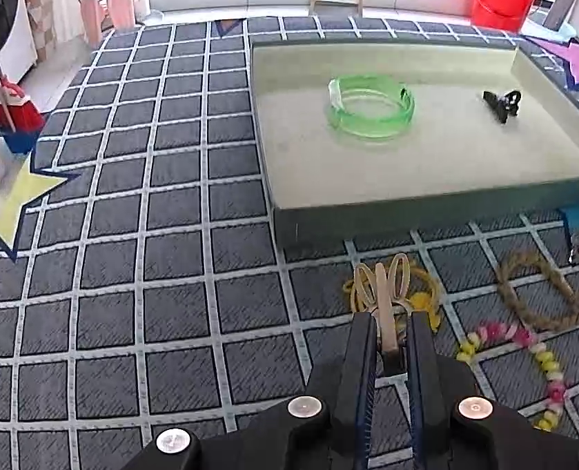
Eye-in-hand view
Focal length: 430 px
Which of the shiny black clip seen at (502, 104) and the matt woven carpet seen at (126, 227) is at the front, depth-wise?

matt woven carpet

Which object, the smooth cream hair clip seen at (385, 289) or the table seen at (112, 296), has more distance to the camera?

table

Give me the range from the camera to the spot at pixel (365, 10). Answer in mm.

1852

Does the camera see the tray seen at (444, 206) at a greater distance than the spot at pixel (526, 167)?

no

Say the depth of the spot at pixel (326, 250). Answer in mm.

256

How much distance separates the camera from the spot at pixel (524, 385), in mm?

193

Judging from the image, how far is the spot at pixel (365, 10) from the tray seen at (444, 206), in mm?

1948

